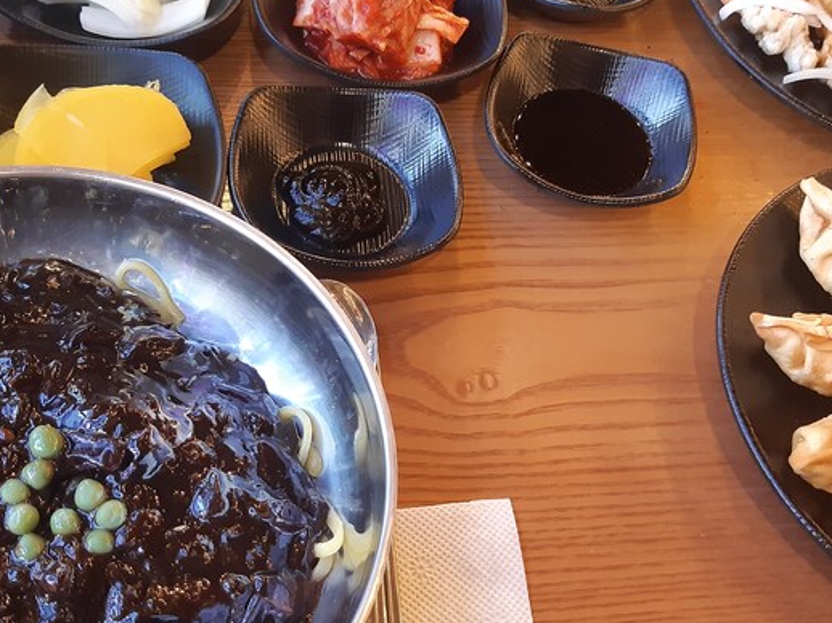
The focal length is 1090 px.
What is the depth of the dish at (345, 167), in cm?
45.5
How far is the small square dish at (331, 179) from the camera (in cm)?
45.5
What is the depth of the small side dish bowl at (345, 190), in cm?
45.5
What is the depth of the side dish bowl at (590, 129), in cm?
49.5
